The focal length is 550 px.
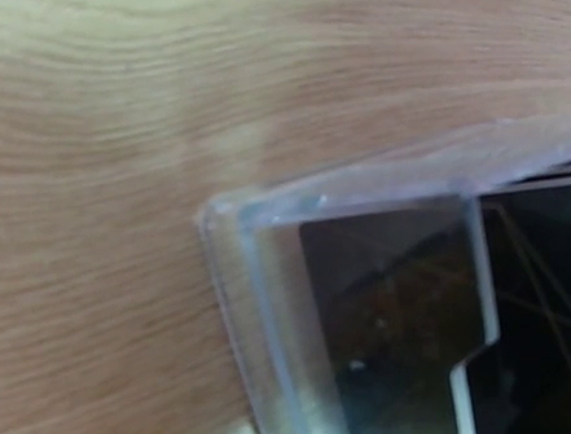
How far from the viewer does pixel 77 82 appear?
0.272ft

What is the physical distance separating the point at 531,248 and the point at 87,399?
0.075 m

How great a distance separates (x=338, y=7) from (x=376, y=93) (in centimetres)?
2.1

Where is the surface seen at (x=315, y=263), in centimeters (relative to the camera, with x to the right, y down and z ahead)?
(0.5, 0.8, 9.6)

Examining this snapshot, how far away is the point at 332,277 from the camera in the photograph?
0.307 feet

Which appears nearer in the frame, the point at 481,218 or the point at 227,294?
the point at 481,218

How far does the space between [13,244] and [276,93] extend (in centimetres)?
5.7

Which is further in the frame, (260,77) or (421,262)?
(260,77)

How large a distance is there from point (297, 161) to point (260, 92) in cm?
1.5

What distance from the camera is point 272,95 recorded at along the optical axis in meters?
0.104

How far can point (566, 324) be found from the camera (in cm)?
7.3

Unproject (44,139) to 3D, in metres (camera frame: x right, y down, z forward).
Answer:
(-0.039, -0.012, 0.080)

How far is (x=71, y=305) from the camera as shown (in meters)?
0.083

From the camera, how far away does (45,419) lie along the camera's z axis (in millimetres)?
79

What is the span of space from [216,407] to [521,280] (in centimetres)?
5.9

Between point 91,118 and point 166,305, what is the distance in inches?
1.33

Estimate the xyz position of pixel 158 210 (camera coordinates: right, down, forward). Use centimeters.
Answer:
(-2.2, -0.1, 9.1)

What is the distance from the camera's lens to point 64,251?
8.2 cm

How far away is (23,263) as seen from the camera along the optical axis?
0.078 meters

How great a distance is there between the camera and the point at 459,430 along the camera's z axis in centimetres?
8.0

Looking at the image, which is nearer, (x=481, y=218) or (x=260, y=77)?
(x=481, y=218)
